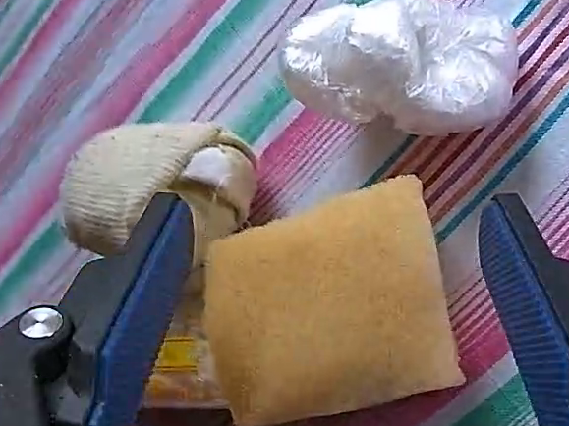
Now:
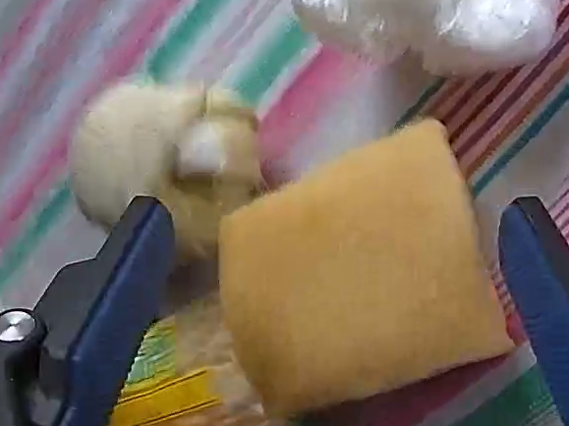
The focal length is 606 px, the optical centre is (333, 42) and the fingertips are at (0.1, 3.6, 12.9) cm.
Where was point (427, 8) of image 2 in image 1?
[399, 75]
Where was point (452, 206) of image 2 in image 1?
[423, 251]
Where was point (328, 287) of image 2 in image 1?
[309, 316]
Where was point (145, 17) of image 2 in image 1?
[134, 75]
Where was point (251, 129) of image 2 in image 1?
[247, 159]
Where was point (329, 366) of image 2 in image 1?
[307, 387]
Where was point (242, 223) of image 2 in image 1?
[229, 252]
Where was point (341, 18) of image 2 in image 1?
[323, 82]
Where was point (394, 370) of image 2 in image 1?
[368, 392]
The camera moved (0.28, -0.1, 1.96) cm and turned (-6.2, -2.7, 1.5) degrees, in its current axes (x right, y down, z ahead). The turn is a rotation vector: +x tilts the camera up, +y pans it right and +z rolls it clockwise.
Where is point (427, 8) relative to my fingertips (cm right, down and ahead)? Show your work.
Same point in image 1: (399, 75)
Lens distortion: small
Corrected for the turn = (399, 75) rotated by (6.2, 2.7, -1.5) degrees = (428, 7)
Shift in x = 428 - 427 = 1 px, too small to triangulate
Estimated depth: about 14.1 cm
Right of the camera = (x - centre x) * depth / focal length = (427 - 333) * 14.1 / 606 = 2.2 cm
Down from the camera = (y - centre y) * depth / focal length = (8 - 42) * 14.1 / 606 = -0.8 cm
Offset = (right, down, depth) - fingertips = (2.2, -0.8, 14.1) - (0.1, 3.6, 12.9) = (2.1, -4.4, 1.2) cm
Is that point where the fingertips would close? no
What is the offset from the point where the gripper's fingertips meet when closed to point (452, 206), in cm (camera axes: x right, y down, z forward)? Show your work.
Same point in image 1: (423, 251)
Lens distortion: too large to triangulate
Estimated depth: about 12.2 cm
Right of the camera = (x - centre x) * depth / focal length = (452 - 333) * 12.2 / 606 = 2.4 cm
Down from the camera = (y - centre y) * depth / focal length = (206 - 42) * 12.2 / 606 = 3.3 cm
Offset = (right, down, depth) - fingertips = (2.4, 3.3, 12.2) - (0.1, 3.6, 12.9) = (2.3, -0.3, -0.7) cm
Is that point where the fingertips would close? maybe
